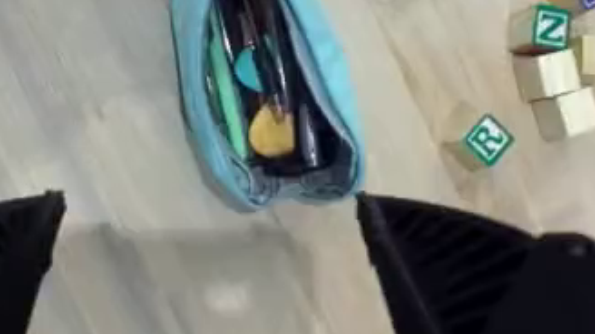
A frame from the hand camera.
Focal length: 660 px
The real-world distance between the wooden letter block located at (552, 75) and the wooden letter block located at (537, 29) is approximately three centimetres.
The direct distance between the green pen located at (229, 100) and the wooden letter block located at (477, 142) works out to eighteen centimetres.
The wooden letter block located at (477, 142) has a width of five centimetres.
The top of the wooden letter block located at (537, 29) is three centimetres above the work surface.
